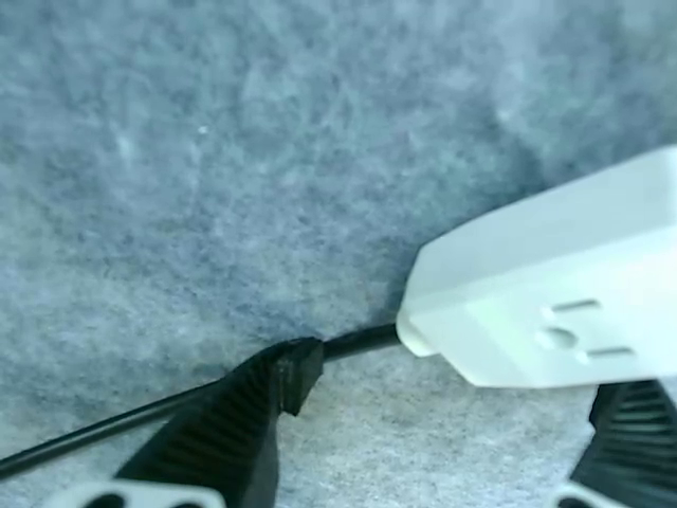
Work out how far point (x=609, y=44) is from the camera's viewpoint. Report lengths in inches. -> 2.6 inches.
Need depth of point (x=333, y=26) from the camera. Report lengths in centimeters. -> 6.7 centimeters.
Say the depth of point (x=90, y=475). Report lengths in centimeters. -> 15.2 centimeters.
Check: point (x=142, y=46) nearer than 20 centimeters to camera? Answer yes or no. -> Yes.
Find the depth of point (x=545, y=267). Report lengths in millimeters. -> 63 millimeters.
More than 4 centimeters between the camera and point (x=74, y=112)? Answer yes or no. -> Yes.
